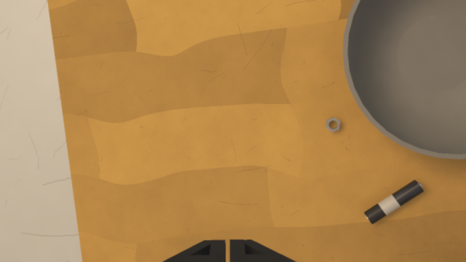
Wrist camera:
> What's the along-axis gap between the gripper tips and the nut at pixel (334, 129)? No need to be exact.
9 in
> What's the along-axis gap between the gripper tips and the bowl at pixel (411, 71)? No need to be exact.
9 in
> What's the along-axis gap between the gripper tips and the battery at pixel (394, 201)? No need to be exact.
8 in
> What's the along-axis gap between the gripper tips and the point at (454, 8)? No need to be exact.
9 in
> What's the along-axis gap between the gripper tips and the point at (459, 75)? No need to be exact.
9 in
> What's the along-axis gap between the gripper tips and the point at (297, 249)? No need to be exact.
8 in
